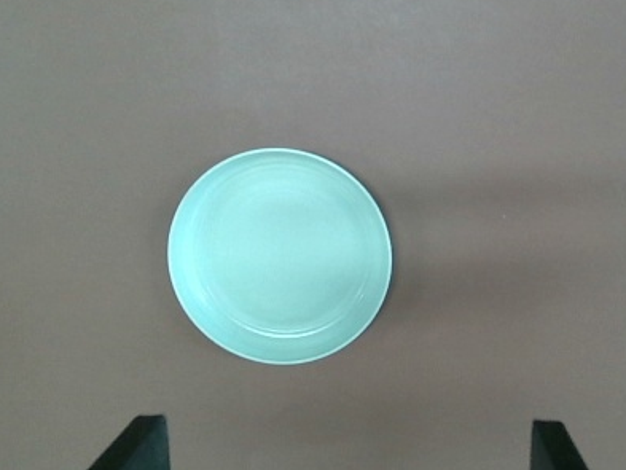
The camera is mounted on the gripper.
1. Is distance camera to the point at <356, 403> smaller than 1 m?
yes
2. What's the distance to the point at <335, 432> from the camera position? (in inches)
24.2 in from the camera.
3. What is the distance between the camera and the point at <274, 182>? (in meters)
Roughly 0.560 m from the viewpoint.
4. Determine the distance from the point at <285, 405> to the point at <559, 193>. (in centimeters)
Around 33.0 cm.
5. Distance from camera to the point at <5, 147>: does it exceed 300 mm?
yes
